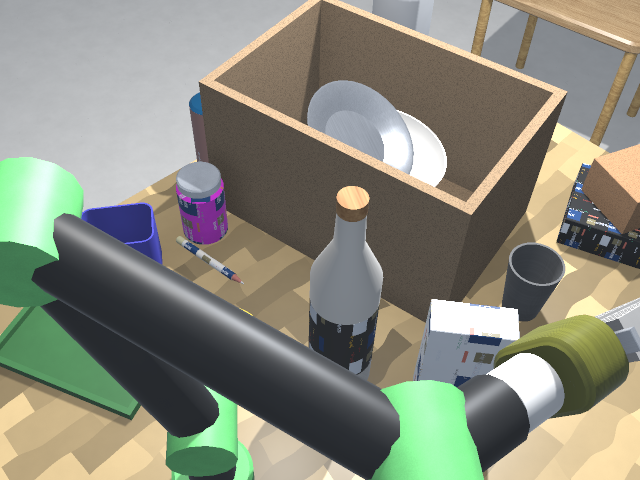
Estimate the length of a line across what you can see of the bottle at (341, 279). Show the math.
Actual size ≈ 7.2 cm
Edge pixels: (310, 276), (381, 285)
Size in pixels = sqrt((381 - 310)^2 + (285 - 276)^2) = 72 px
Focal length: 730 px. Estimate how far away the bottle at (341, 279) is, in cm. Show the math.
Depth = focal length * actual size / size in pixels = 730 * 7.2 / 72 = 73.0 cm
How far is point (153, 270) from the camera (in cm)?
44.5
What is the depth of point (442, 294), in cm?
88.1
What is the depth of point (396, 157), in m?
1.003
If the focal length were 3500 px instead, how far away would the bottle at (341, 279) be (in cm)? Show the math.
Depth = focal length * actual size / size in pixels = 3500 * 7.2 / 72 = 350.0 cm
